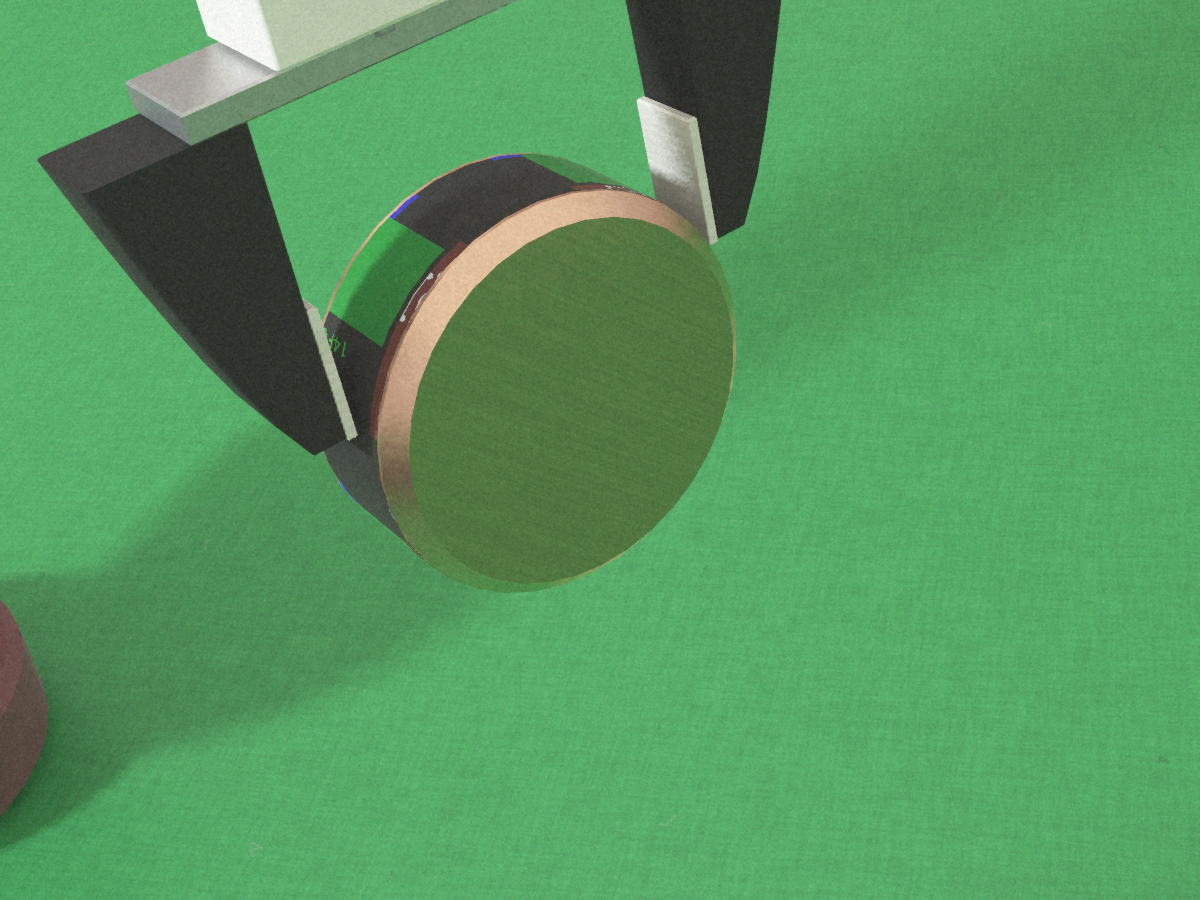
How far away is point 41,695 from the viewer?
622 mm

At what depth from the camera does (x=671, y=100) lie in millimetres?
379

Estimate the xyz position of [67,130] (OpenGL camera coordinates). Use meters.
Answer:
(-0.278, 0.167, -0.993)

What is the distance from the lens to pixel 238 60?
0.32m

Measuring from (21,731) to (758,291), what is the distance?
0.34 m

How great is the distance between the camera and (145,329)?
82.1 centimetres

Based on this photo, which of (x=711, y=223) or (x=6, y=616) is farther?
(x=6, y=616)

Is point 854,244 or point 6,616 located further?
point 854,244

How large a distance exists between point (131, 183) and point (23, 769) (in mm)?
342

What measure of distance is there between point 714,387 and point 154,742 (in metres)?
0.30

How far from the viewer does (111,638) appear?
2.158 ft

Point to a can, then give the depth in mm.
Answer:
(528, 369), 362 mm

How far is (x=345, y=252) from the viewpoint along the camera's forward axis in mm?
851

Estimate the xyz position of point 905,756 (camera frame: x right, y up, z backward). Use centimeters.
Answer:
(9.1, -9.1, -56.5)

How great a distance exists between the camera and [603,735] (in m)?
0.59

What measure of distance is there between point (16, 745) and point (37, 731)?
1.5cm

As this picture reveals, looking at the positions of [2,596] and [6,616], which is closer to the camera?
[6,616]

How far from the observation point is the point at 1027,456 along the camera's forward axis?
0.67 m
